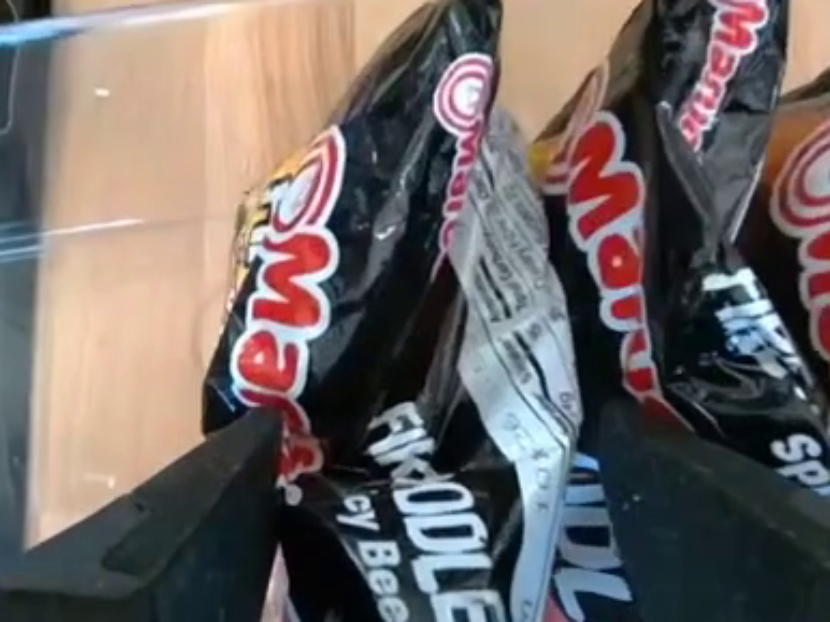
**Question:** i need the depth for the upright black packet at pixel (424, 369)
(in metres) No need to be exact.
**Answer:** Approx. 0.10m

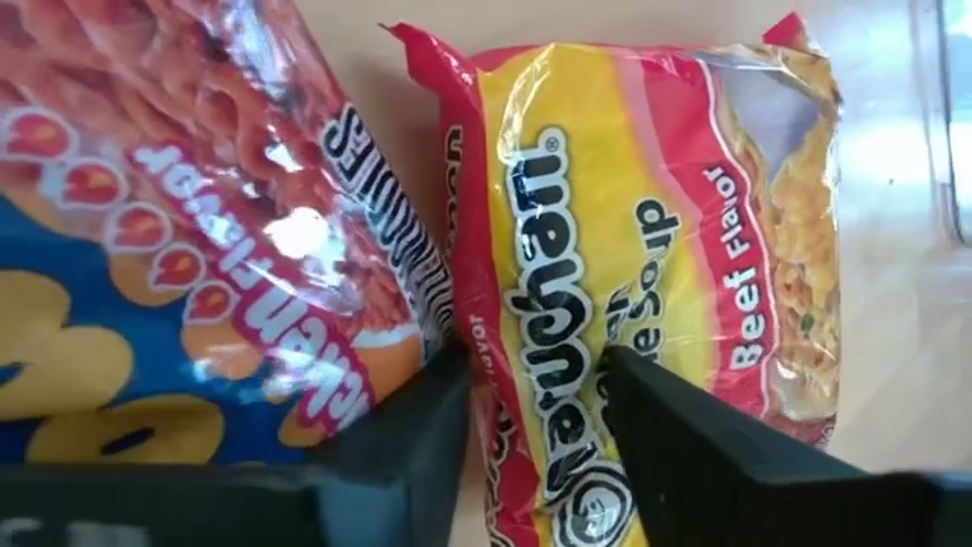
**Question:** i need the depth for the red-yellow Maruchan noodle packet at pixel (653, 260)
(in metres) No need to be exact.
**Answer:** Approx. 0.12m

